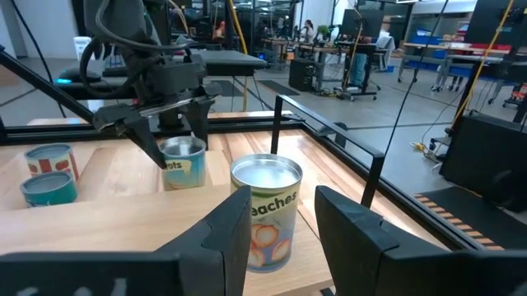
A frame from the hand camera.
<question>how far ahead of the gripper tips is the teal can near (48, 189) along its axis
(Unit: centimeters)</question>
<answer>around 25.6 centimeters</answer>
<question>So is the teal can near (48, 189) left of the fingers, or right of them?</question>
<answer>left</answer>
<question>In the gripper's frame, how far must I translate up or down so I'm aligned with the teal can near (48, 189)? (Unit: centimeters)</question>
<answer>14.0 centimeters down</answer>
